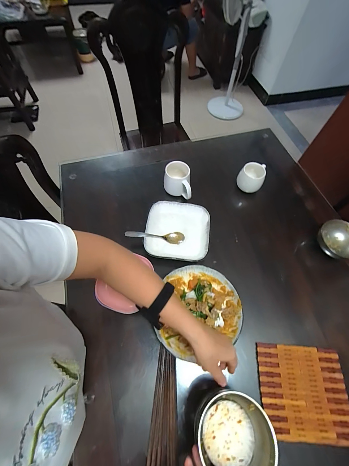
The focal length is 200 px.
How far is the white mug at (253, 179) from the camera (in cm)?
71.9
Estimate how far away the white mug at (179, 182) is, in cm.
69.6
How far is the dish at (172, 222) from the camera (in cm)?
64.6
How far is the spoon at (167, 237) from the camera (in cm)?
61.7
